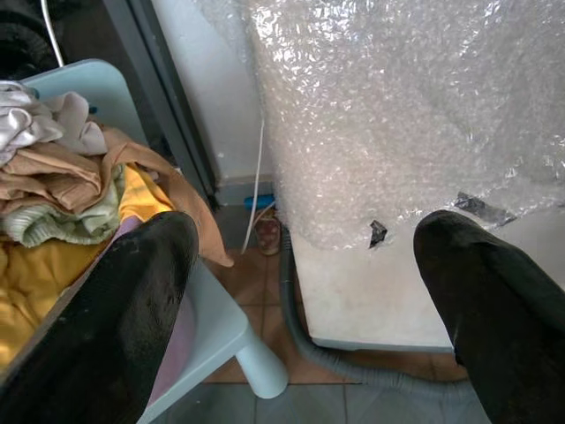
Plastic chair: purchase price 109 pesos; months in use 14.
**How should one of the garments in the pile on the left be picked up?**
Pinch a loose fold and lift gently.

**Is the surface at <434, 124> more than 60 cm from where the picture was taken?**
No.

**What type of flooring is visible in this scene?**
A tiled floor.

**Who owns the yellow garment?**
The photo does not show who owns it.

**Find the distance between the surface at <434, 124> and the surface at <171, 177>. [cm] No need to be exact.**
30 cm.

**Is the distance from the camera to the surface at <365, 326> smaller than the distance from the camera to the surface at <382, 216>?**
No.

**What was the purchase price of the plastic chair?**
The purchase price of the plastic chair was 109 pesos.

